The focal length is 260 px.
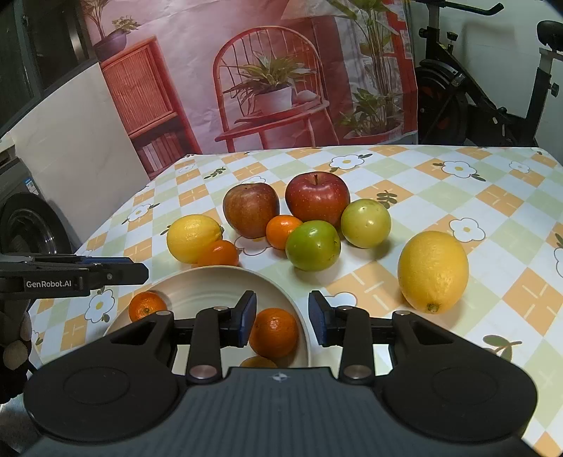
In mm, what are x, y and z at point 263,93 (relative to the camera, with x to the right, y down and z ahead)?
(-59, -492, 845)

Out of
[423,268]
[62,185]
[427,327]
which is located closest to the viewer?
[427,327]

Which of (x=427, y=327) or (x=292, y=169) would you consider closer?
(x=427, y=327)

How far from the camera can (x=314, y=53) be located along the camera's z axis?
815mm

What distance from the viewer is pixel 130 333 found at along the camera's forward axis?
0.232ft

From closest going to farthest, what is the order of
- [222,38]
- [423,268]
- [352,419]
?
1. [352,419]
2. [423,268]
3. [222,38]

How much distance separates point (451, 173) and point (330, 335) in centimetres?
33.3

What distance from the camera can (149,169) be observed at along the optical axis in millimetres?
834

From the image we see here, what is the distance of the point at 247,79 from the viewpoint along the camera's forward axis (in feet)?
2.62

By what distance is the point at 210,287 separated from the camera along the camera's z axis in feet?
0.79

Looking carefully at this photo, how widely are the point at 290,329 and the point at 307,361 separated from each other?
29mm

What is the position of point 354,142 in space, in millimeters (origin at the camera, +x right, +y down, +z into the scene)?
(325, -390, 1071)

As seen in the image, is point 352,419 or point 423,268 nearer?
point 352,419

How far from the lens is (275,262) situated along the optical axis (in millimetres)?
267

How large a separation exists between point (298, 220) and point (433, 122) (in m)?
1.25

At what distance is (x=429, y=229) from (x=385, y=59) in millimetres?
1042

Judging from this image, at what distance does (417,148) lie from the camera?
0.39 metres

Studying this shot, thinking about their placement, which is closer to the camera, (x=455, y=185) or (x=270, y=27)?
(x=455, y=185)

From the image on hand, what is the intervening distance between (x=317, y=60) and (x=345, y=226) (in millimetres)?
877

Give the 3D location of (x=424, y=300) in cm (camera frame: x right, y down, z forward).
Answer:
(9.6, 4.5, 15.1)

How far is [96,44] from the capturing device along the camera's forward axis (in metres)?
0.53

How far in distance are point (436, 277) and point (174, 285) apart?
0.23 metres

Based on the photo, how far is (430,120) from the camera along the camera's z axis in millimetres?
1099
